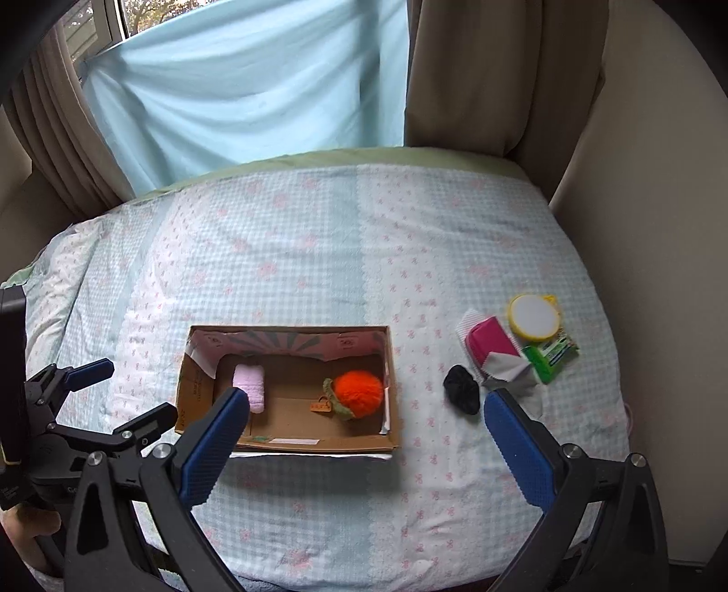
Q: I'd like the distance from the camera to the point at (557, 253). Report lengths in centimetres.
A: ~54.1 cm
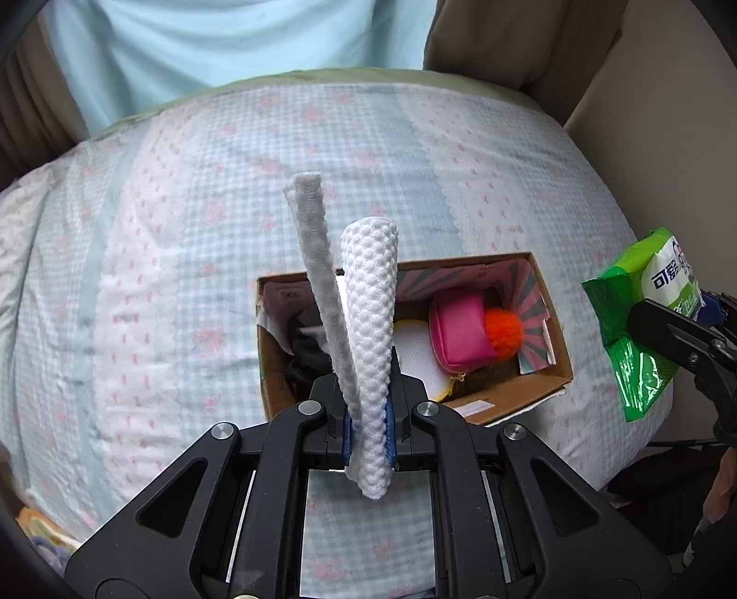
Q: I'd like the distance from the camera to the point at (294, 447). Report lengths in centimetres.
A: ~6.1 cm
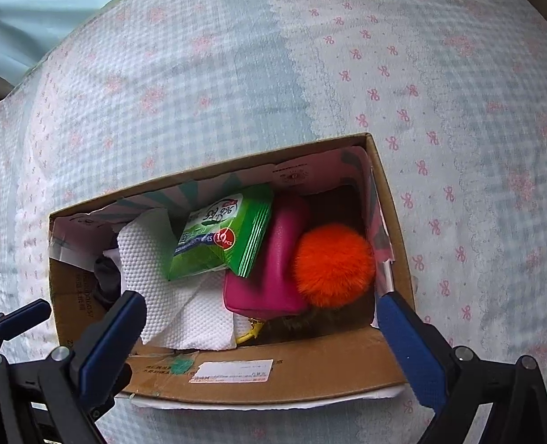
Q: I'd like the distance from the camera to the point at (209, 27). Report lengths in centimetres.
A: ~32.7 cm
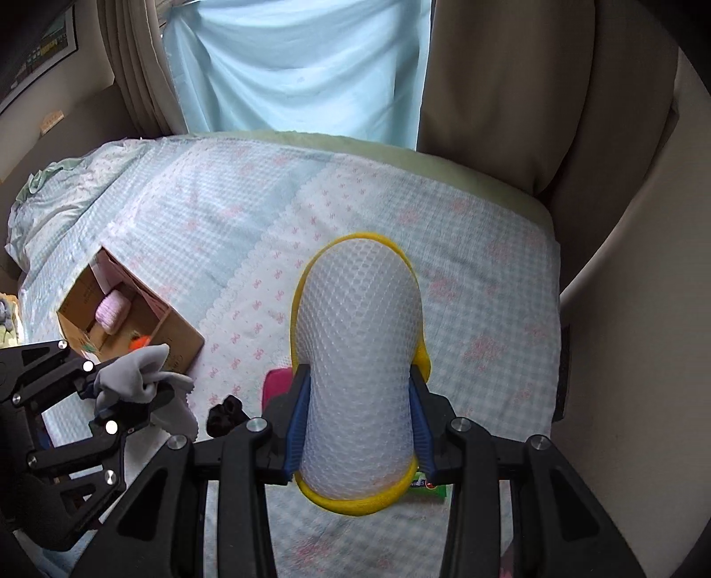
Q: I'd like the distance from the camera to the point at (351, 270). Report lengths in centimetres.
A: ~10.5 cm
